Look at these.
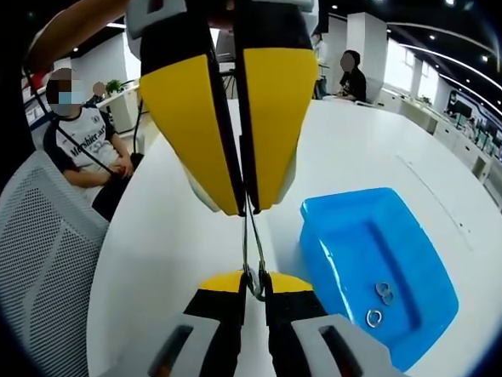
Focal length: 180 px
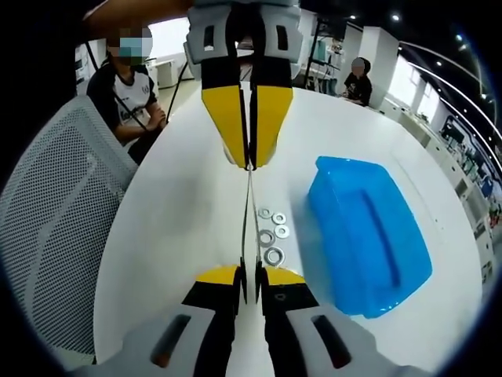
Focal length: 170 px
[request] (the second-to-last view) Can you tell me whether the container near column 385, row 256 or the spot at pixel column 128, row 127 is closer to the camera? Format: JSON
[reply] {"answer": "container near column 385, row 256"}
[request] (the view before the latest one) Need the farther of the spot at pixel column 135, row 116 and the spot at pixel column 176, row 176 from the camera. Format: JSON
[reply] {"answer": "spot at pixel column 135, row 116"}
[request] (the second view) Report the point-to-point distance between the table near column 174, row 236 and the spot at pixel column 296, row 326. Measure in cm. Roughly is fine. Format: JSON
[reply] {"answer_cm": 14}
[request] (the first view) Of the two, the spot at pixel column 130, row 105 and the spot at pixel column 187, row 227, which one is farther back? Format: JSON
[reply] {"answer": "spot at pixel column 130, row 105"}
